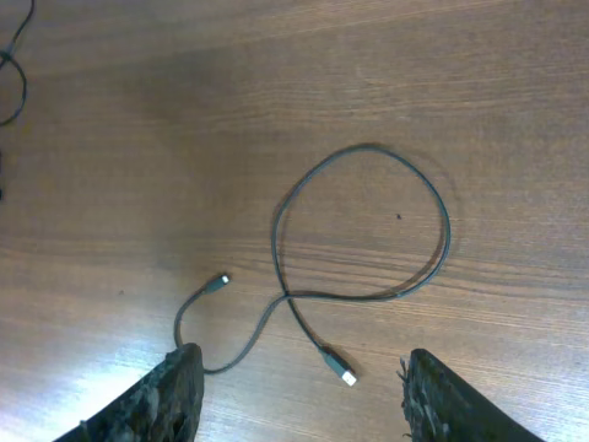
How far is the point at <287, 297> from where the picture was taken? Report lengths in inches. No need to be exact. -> 17 in, roughly.
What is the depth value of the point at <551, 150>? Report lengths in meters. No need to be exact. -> About 0.34 m from the camera.
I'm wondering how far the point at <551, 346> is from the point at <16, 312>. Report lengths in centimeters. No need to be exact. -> Around 71 cm.
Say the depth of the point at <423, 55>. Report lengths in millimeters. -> That's 389 mm.
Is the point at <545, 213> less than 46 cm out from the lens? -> yes
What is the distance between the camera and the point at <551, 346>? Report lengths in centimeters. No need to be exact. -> Roughly 34 cm from the viewpoint.
